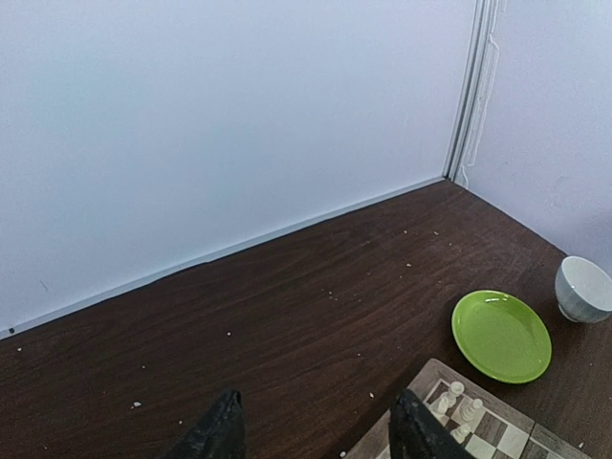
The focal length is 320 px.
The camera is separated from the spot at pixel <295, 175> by 51.4 cm.
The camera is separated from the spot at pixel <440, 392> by 28.6 cm.
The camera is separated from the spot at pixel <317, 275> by 45.4 cm.
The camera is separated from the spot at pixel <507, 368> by 32.1 cm.
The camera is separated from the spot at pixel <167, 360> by 32.8 cm.
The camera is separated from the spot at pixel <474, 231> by 56.0 cm.
